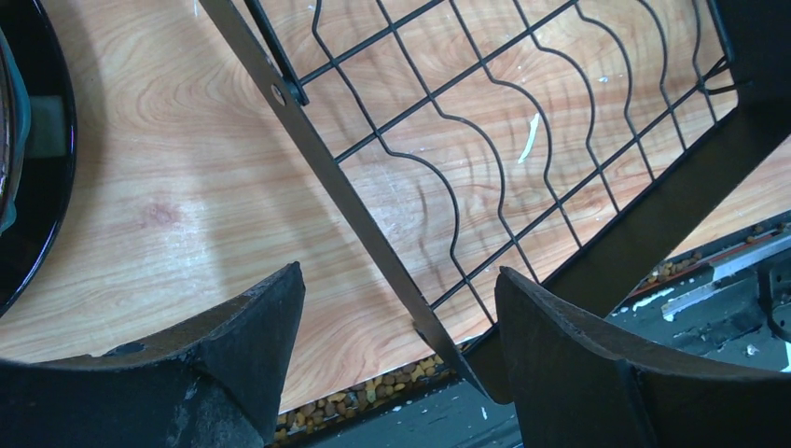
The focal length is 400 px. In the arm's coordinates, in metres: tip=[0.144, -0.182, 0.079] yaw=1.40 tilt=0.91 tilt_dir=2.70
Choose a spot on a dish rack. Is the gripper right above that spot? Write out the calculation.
Dish rack: at (658, 210)
Where the gripper would land: (355, 255)
Gap right in the picture ≈ 0.174 m
Gap up in the picture ≈ 0.028 m
Picture right, in the arm's axes = (cos(yaw), sin(yaw)) = (cos(1.40), sin(1.40)) = (0.170, 0.985)
Picture up, in the arm's axes = (-sin(yaw), cos(yaw)) = (-0.985, 0.170)
Move = gap right * picture right + gap up * picture up = 0.174 * (0.170, 0.985) + 0.028 * (-0.985, 0.170) = (0.002, 0.176) m
New position = tip + move = (0.144, -0.182) + (0.002, 0.176) = (0.146, -0.006) m
Length of the move = sqrt(0.002^2 + 0.176^2) = 0.176 m
Lined up (within 0.02 m)? 0.176 >= 0.02, so no
